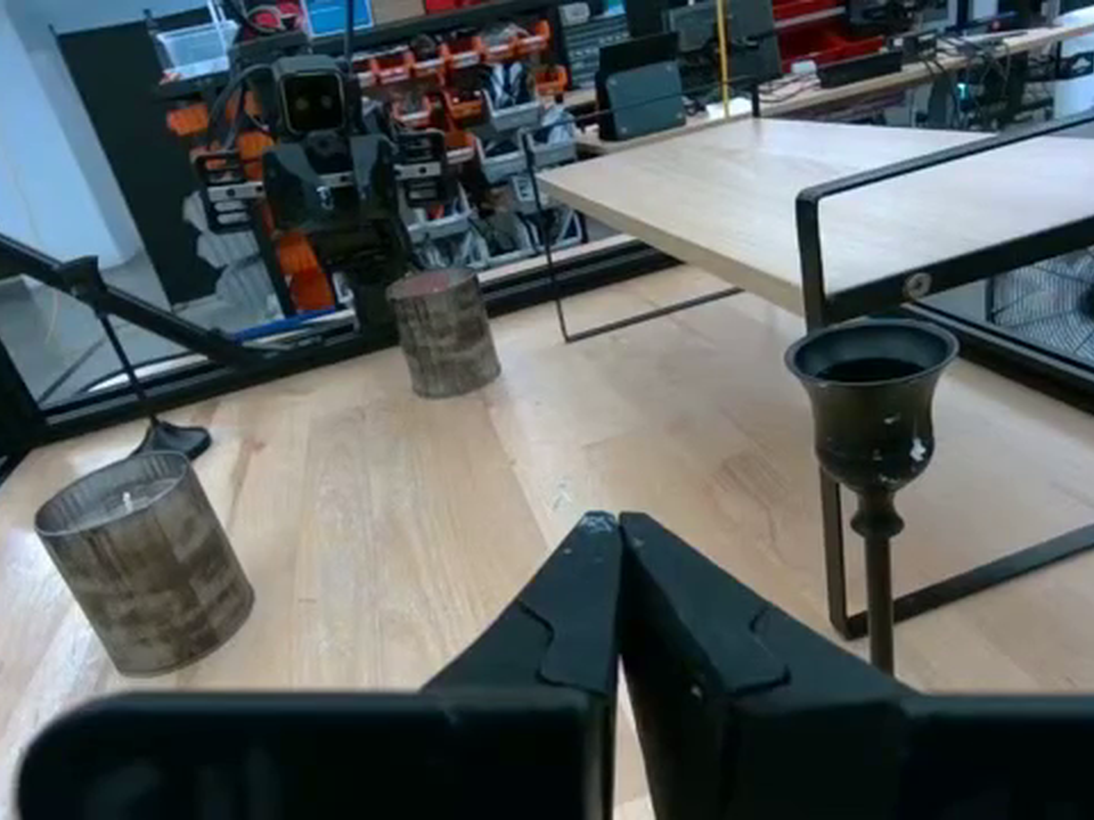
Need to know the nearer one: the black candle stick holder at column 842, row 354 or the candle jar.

The black candle stick holder

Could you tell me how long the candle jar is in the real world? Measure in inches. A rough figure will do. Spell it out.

Four inches

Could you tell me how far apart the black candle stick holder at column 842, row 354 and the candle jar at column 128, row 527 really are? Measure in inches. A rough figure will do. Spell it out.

Thirteen inches

